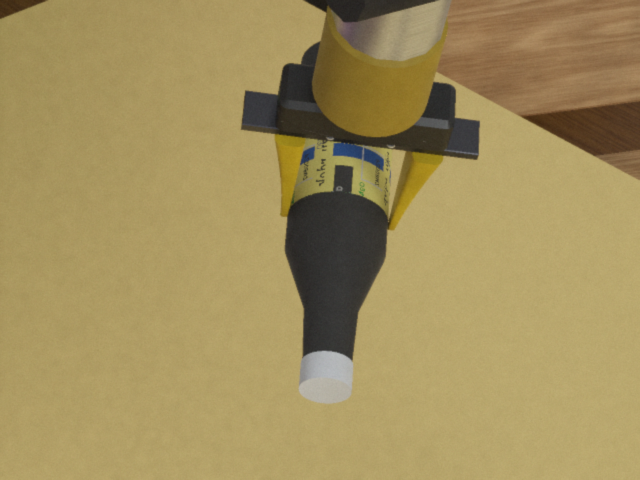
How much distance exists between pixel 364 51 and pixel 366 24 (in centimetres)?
2.1

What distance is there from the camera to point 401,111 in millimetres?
1145

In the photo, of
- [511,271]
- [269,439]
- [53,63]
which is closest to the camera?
[269,439]

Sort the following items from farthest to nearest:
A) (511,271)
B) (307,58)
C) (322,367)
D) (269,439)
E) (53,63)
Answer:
(53,63), (511,271), (269,439), (307,58), (322,367)

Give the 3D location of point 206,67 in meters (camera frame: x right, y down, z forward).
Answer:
(-0.098, -0.149, 1.869)

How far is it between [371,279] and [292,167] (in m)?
0.088

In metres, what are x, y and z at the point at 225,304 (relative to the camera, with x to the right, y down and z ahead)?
(-0.069, 0.047, 1.573)

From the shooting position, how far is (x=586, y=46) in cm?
222.8

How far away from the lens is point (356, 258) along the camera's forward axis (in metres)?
1.249

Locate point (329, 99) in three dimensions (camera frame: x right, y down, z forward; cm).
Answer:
(0.5, -7.5, 115.0)

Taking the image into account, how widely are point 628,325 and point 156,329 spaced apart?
335mm

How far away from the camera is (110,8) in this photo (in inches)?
77.57

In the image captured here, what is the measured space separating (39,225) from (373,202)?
47.6 cm

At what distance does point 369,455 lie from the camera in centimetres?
142.2

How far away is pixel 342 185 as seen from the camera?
126.5 centimetres

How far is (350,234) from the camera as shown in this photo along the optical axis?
1250 millimetres

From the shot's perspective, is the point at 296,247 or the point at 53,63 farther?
the point at 53,63

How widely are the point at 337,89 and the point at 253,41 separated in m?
0.774

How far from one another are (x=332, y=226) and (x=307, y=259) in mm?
24

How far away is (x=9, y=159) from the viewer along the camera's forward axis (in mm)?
1759

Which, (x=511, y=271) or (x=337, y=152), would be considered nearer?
(x=337, y=152)

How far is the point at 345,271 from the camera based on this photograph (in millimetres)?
1244

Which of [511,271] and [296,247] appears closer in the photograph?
[296,247]
